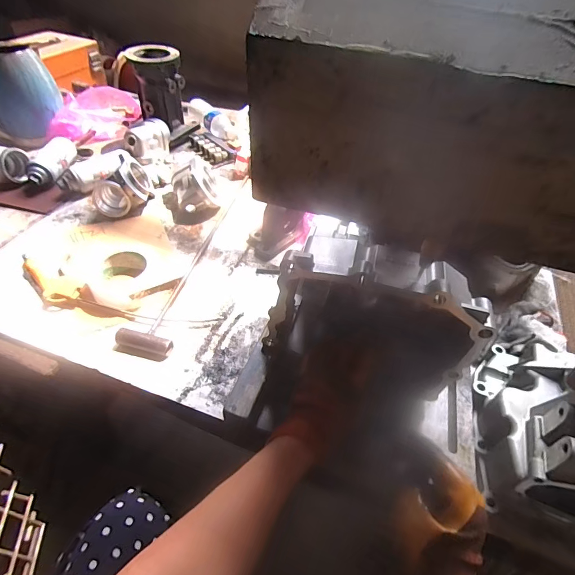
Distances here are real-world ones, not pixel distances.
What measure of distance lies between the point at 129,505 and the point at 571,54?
566mm

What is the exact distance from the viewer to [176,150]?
998 mm

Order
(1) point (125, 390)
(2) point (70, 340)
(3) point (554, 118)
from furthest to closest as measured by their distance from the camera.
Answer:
(1) point (125, 390)
(2) point (70, 340)
(3) point (554, 118)

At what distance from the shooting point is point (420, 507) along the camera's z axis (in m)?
0.334

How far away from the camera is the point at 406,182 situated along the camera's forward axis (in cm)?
23.6

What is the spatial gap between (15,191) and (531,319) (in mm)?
1057

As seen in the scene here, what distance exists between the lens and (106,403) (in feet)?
3.065

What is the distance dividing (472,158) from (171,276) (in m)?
0.544

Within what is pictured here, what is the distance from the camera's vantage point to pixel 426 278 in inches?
15.53

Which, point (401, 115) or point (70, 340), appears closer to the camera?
point (401, 115)

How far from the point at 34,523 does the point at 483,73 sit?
910 mm

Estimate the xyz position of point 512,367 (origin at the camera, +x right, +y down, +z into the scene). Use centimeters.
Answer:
(32.0, 11.4, 53.2)

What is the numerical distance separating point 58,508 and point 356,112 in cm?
94.1

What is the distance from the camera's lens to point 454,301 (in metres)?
0.373

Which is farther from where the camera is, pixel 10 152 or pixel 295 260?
pixel 10 152

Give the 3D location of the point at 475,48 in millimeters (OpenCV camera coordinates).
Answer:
(91, -116, 182)

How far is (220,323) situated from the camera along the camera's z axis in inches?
24.23

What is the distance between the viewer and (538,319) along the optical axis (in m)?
0.610

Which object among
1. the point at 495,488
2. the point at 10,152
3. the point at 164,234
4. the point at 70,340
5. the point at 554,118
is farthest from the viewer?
the point at 10,152

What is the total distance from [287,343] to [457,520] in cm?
25.9

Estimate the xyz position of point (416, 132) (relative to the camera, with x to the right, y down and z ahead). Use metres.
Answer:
(0.072, -0.087, 0.209)

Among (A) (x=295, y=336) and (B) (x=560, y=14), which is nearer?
(B) (x=560, y=14)

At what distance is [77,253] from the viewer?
28.03 inches
